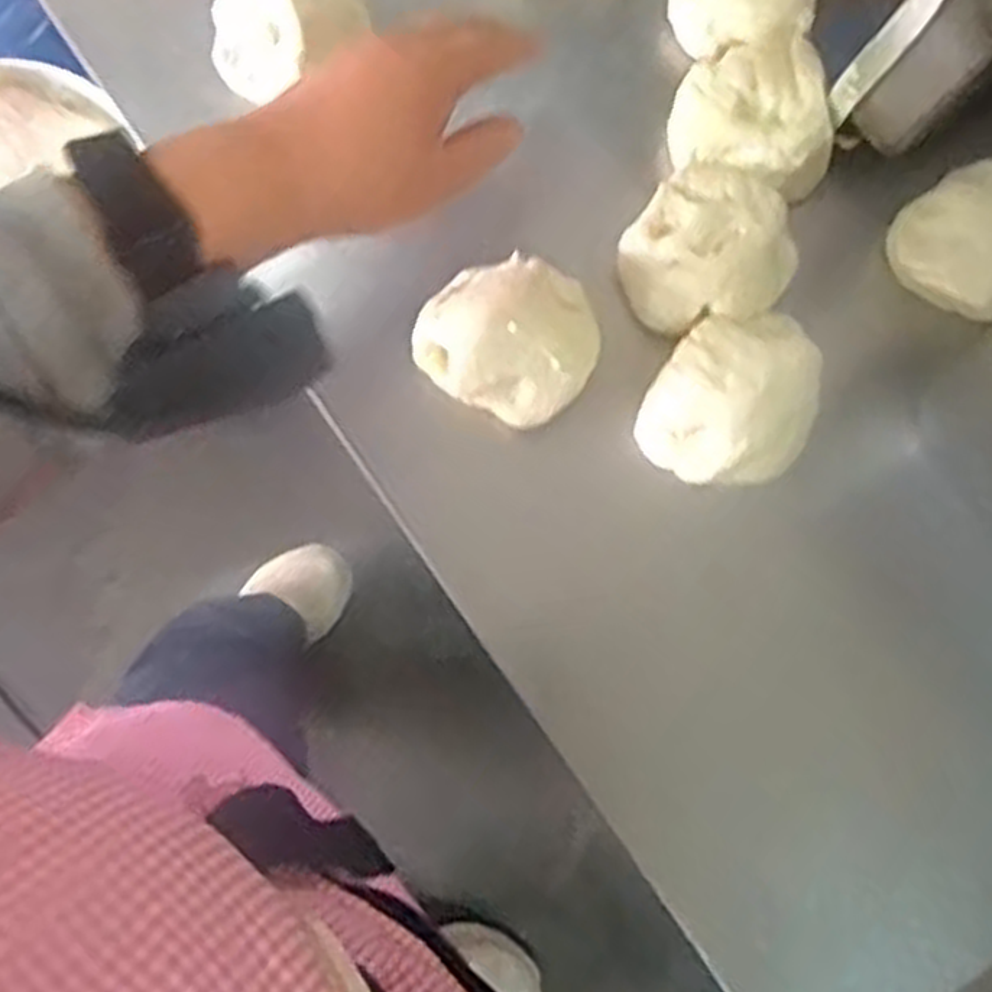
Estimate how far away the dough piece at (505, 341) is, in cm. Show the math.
Edges: (432, 296), (586, 386)
True size ≈ 8.1 cm
Size in the image = √((586 - 432)² + (386 - 296)²) = 178 px
Focal length ≈ 1100 px
Distance = focal length × true size / size in the image = 1100 × 8.1 / 178 = 50.1 cm
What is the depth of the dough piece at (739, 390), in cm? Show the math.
Edges: (641, 401), (820, 401)
True size ≈ 8.1 cm
Size in the image = 820 - 641 = 179 px
Distance = focal length × true size / size in the image = 1100 × 8.1 / 179 = 49.8 cm
